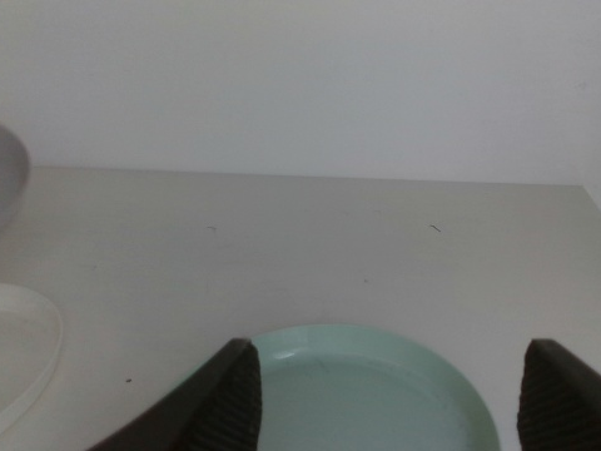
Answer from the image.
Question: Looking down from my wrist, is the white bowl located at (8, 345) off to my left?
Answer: yes

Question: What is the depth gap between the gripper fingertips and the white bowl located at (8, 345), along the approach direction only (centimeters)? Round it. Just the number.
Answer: 23

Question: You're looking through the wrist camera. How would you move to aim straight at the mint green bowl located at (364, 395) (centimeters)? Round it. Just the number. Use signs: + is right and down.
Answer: -1, 14

